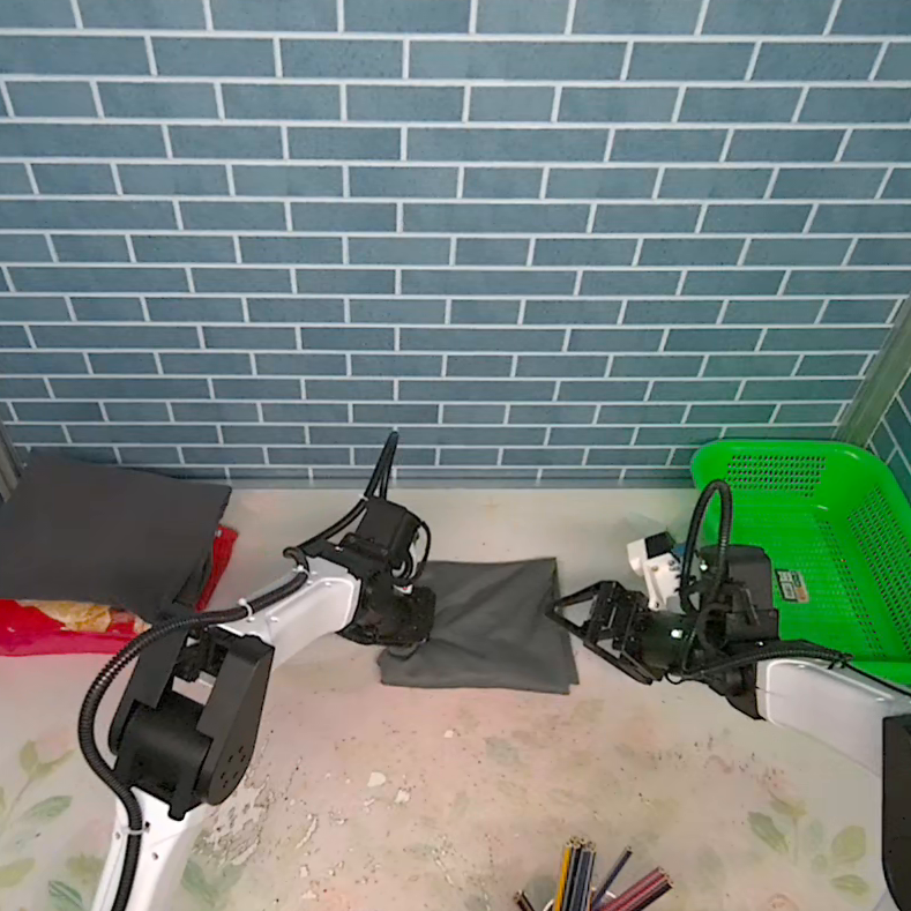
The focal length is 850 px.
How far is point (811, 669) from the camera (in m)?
0.66
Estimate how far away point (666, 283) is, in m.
1.03
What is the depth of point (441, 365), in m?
1.11
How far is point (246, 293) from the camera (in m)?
1.03
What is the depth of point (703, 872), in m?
0.89
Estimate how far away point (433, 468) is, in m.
1.26
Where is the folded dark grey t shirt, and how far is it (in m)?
(104, 530), 1.012 m
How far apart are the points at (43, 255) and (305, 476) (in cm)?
45.4
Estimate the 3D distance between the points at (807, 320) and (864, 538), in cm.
30.5
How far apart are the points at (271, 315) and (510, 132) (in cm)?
35.1
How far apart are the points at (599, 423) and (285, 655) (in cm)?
68.0
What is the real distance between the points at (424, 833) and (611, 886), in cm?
22.6
